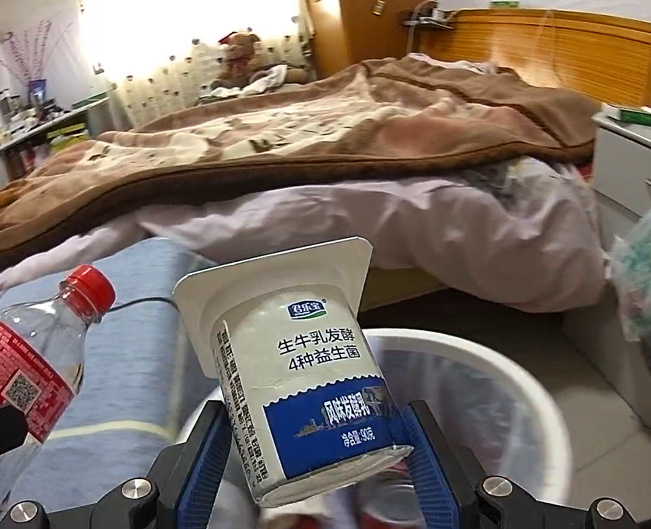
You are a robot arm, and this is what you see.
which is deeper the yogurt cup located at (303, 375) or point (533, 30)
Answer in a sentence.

In this photo, of the yogurt cup located at (303, 375) and point (533, 30), the more distant one is point (533, 30).

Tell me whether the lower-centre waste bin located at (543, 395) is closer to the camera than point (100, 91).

yes

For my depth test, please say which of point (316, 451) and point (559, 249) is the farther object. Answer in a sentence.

In terms of distance to the camera, between point (316, 451) and point (559, 249) the larger belongs to point (559, 249).

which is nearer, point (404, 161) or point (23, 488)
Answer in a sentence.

Between point (23, 488) and point (404, 161), the nearer to the camera turns out to be point (23, 488).

